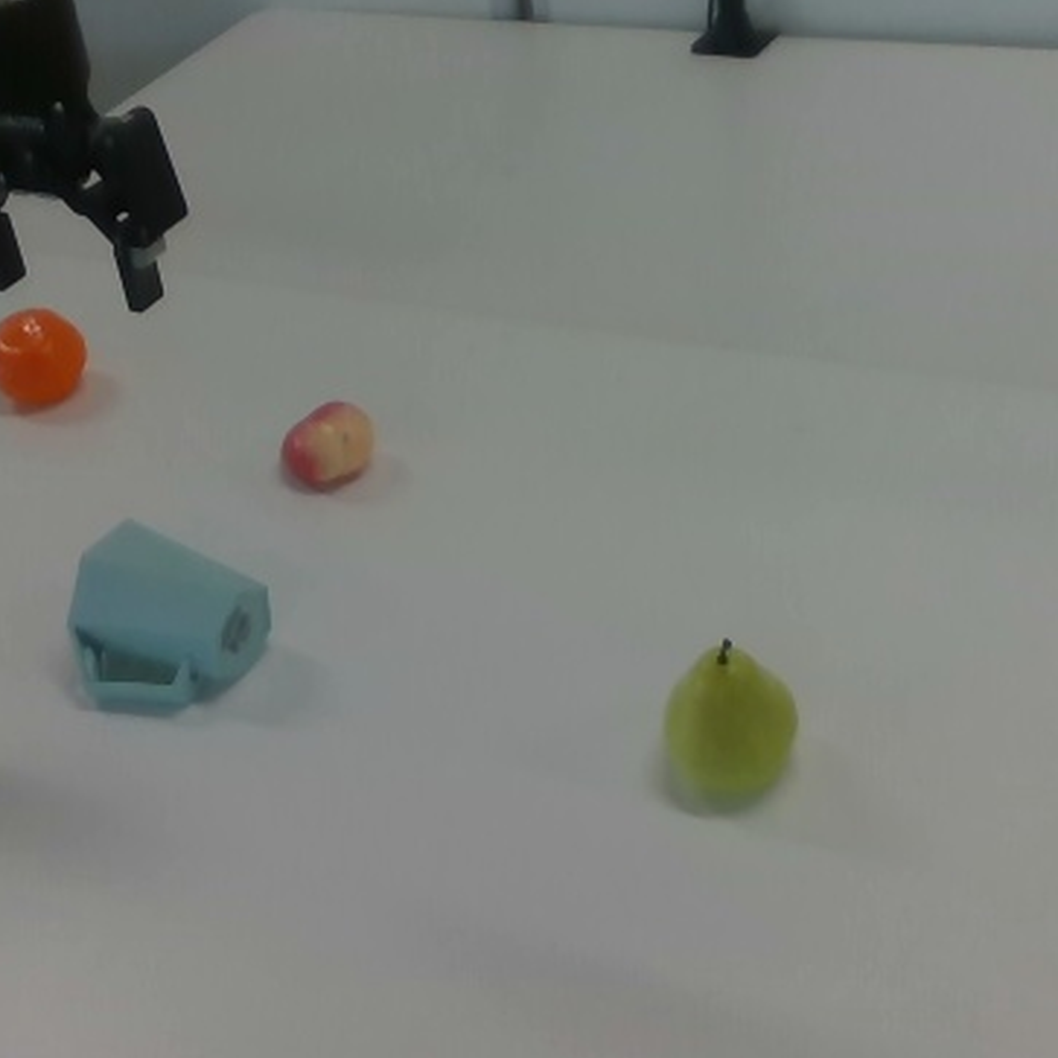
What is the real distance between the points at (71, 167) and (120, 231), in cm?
3.9
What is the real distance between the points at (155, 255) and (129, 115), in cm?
7.6
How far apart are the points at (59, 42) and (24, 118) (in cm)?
4.5
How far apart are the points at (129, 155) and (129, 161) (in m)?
0.003
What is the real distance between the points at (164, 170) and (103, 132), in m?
0.038
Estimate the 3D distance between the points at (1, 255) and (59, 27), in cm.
15.0
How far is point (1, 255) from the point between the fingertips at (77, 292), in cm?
4.7
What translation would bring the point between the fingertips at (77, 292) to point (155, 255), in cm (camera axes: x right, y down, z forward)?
4.8, -1.7, -3.7
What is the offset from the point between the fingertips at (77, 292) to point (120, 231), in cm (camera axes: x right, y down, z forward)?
3.5, -2.6, -5.8
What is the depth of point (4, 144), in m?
0.868
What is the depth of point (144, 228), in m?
0.851
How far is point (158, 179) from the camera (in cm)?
85.2
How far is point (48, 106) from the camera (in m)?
0.842
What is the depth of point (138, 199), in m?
0.844
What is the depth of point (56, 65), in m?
0.830
